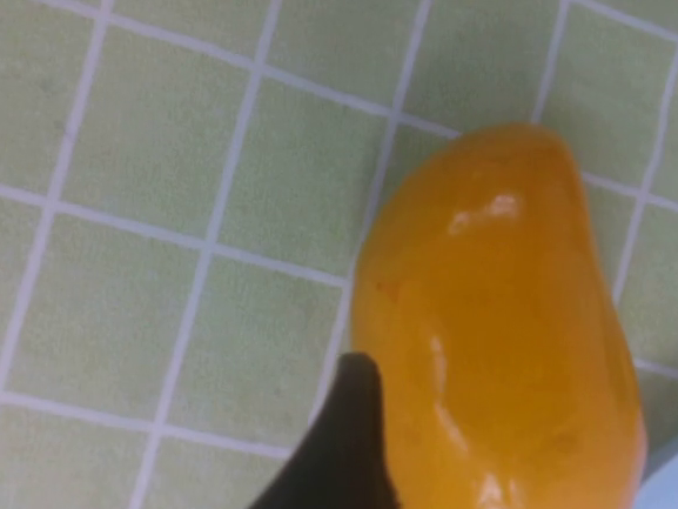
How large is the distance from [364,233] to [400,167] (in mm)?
22

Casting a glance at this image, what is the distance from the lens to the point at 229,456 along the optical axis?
0.199 meters

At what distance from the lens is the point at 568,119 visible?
0.747ft

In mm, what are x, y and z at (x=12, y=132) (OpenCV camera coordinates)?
(-85, -32, 186)

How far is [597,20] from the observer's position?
9.10 inches

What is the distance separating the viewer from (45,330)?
187 millimetres

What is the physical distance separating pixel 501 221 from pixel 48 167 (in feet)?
0.384

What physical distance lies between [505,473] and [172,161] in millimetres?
117

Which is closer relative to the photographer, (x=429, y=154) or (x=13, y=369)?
(x=13, y=369)

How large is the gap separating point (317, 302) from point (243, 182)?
40mm

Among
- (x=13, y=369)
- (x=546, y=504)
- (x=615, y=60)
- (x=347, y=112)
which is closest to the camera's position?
(x=546, y=504)

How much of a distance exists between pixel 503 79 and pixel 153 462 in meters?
0.153

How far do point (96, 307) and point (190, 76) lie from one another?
0.223ft

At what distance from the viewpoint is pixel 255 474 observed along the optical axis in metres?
0.201

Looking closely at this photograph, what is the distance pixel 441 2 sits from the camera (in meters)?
0.217

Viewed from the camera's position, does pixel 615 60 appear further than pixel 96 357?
Yes

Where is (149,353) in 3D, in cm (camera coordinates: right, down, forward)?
(-5.2, 2.7, 19.4)

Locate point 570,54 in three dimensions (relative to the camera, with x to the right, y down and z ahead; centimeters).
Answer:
(7.2, -6.2, 22.8)

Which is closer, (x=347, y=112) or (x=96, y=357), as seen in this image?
(x=96, y=357)

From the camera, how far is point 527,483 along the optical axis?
156 millimetres

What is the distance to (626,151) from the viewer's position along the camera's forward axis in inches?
9.17

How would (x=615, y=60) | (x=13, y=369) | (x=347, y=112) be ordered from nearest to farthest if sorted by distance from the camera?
(x=13, y=369), (x=347, y=112), (x=615, y=60)

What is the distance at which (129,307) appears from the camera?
0.631ft
